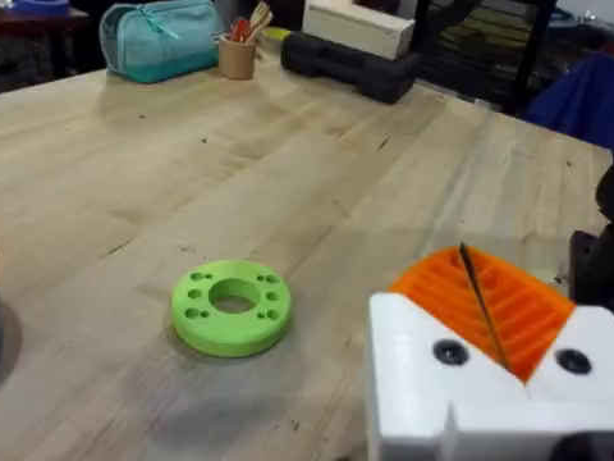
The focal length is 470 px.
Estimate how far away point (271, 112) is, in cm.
68.9
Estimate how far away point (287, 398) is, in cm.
31.2
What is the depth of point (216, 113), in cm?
64.6
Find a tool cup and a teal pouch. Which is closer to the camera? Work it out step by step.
Tool cup: pixel (237, 54), depth ≈ 74.3 cm
Teal pouch: pixel (161, 36), depth ≈ 67.3 cm
Comparison: 67.3 < 74.3
Closer: teal pouch
